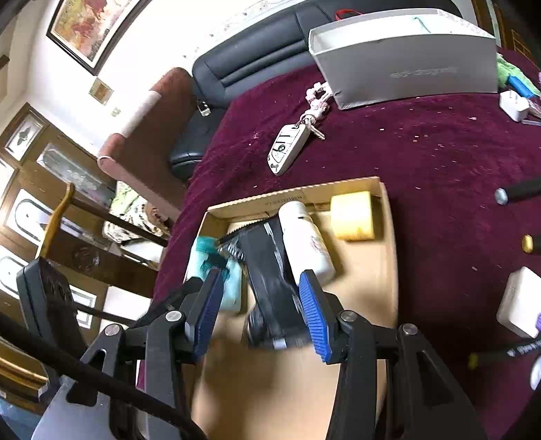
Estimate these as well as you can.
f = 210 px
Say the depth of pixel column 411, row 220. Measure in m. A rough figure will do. 0.16 m
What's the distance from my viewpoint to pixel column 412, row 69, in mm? 172 mm
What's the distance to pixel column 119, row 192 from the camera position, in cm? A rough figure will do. 199 cm
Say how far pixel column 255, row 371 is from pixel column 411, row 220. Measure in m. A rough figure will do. 0.20 m
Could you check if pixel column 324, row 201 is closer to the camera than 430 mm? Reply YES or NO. YES
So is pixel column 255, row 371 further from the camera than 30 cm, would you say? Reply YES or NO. NO
